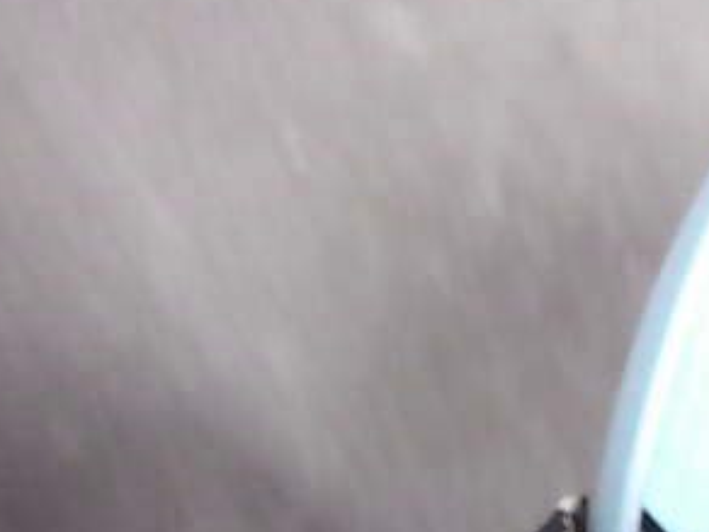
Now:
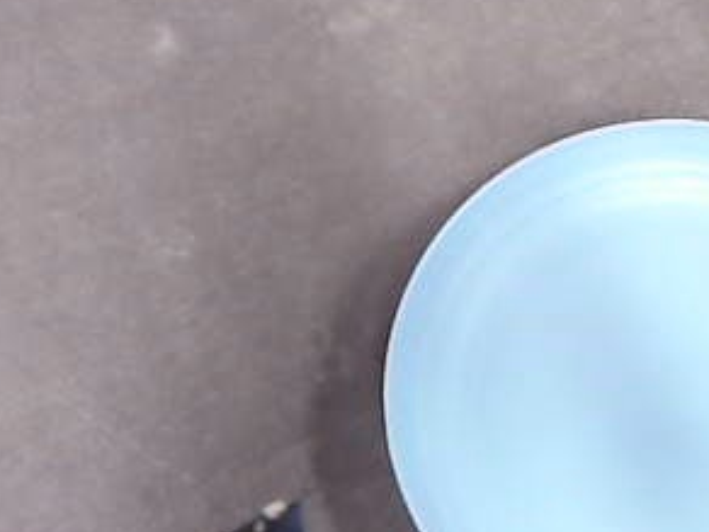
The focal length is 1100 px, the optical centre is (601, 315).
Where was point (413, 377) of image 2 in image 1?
out of view
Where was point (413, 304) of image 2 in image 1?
out of view
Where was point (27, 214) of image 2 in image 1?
out of view
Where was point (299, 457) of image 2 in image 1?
out of view
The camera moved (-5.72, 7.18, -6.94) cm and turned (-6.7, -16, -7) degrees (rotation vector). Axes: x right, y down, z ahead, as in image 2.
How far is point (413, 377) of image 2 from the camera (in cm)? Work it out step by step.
Match in image 1: out of view, so can't triangulate
Estimated depth ≈ 36.8 cm
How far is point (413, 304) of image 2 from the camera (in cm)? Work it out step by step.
Match in image 1: out of view, so can't triangulate
Estimated depth ≈ 37.1 cm
